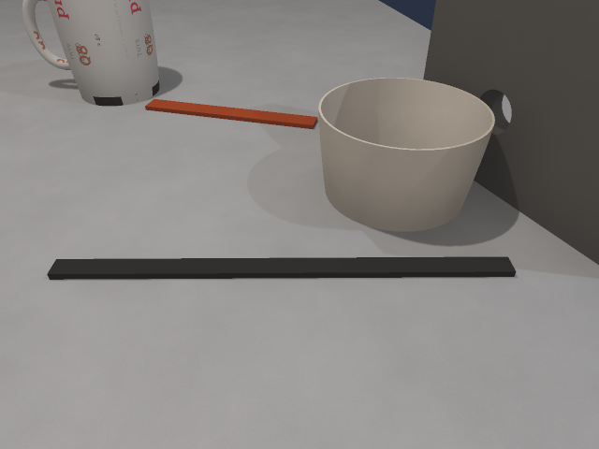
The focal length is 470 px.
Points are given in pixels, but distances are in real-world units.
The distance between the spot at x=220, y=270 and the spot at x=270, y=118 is 19 cm.
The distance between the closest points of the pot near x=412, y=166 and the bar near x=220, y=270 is 3 cm.
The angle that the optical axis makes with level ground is 38°.
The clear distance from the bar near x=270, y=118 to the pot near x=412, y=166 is 6 cm.
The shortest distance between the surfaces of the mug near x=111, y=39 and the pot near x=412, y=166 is 20 cm.
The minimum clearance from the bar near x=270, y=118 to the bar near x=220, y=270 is 17 cm.
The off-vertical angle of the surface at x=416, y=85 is 4°.
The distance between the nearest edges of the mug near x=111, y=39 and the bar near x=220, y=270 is 22 cm.
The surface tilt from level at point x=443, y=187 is 84°.
